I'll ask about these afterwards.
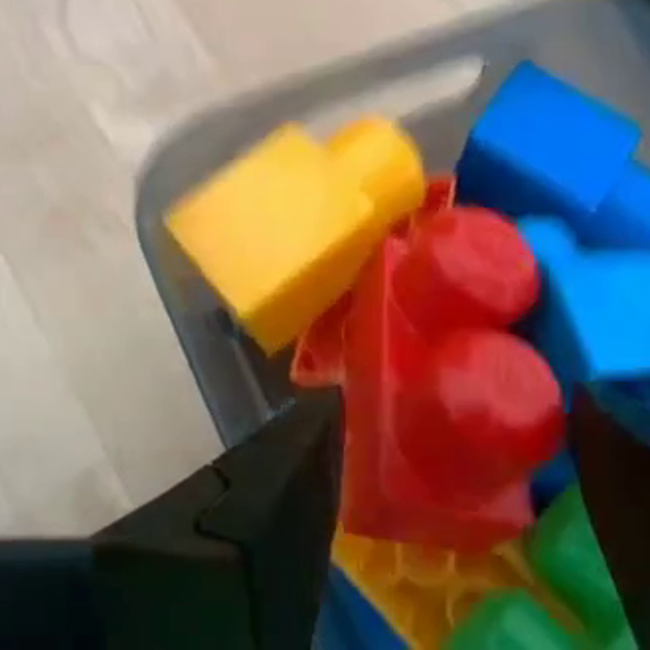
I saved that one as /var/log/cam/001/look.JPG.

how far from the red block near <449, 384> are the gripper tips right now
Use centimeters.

Looks like 0.4cm.

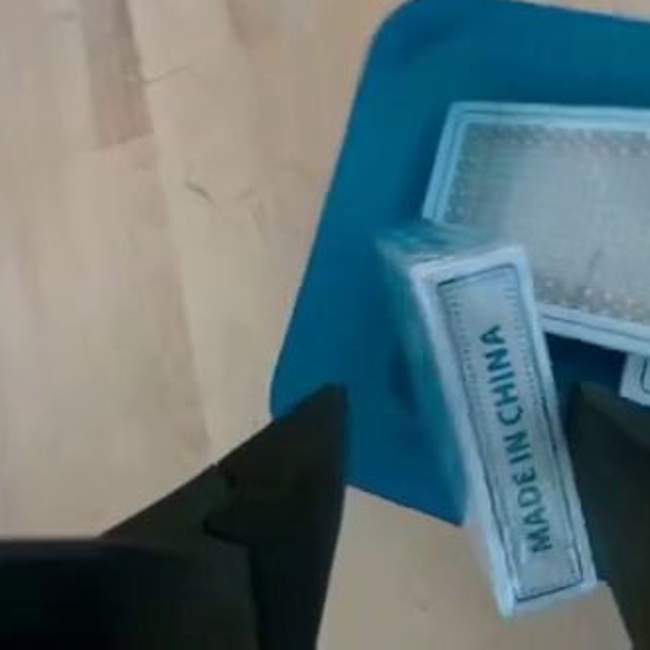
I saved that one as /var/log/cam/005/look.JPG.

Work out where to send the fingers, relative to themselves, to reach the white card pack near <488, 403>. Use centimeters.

To get to the white card pack near <488, 403>: 0.5cm to the right, 0.1cm up and 0.1cm back.

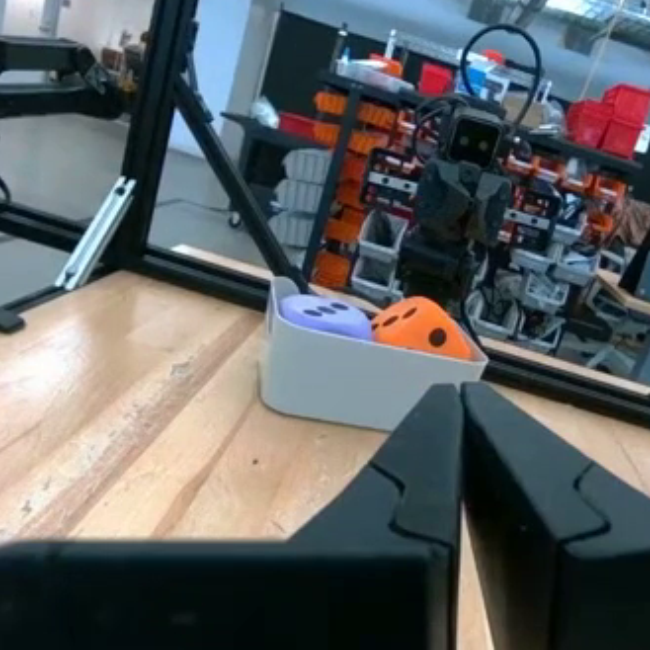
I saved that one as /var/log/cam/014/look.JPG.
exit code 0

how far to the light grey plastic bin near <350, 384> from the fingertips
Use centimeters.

About 43.3cm.

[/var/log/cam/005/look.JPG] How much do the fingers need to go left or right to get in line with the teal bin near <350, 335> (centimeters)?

About 2.2cm to the left.

